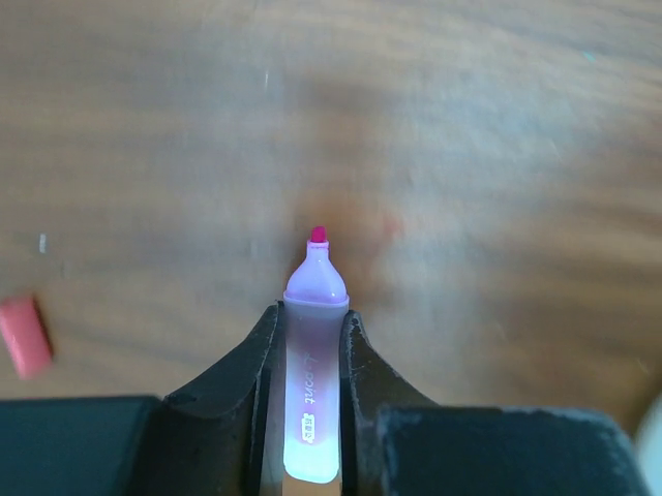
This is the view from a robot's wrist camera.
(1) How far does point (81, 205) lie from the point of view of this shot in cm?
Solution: 16 centimeters
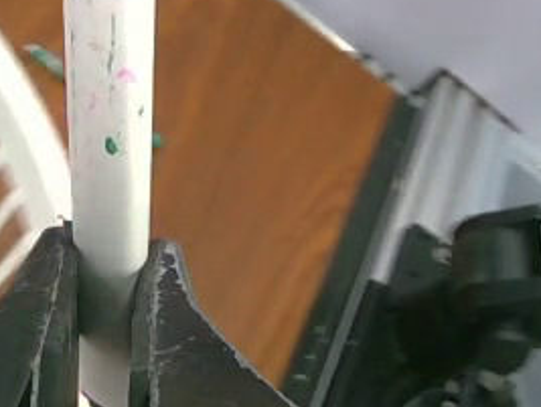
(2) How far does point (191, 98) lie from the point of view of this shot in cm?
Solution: 61 centimeters
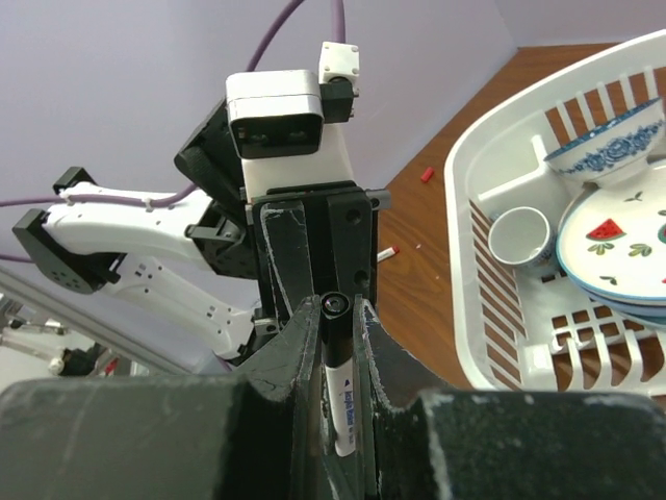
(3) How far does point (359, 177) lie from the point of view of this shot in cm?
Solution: 89 centimeters
